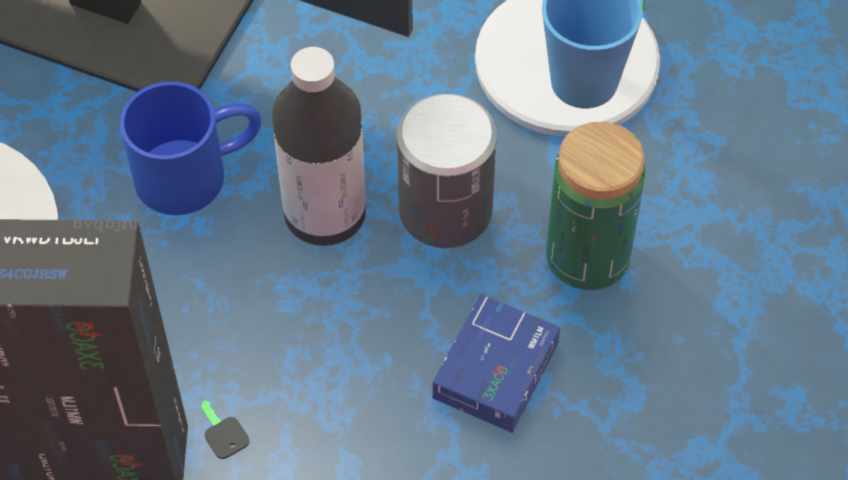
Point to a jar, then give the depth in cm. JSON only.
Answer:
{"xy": [595, 205], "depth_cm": 134.3}

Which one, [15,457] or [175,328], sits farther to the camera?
[175,328]

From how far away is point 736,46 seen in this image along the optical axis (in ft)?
5.16

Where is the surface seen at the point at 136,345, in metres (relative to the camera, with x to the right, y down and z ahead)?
(-0.176, 0.065, 1.155)

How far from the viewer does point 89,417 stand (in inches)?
48.82

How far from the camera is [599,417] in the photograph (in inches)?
54.76

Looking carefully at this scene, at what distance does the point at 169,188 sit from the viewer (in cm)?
145.2

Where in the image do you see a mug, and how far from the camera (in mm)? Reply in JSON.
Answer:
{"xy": [176, 131], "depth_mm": 1507}

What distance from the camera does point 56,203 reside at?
149.1cm

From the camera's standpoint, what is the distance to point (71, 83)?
5.096 feet

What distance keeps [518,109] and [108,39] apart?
34.7cm

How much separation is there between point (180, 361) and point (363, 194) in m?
0.19

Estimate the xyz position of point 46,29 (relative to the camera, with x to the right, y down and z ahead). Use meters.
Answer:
(-0.315, -0.176, 1.570)

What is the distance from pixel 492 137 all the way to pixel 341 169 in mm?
114

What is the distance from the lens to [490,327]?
1400mm

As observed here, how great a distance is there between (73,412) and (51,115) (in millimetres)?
378

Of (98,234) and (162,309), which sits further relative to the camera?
(162,309)

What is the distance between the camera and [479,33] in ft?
5.18

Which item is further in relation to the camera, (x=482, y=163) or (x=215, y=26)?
(x=215, y=26)
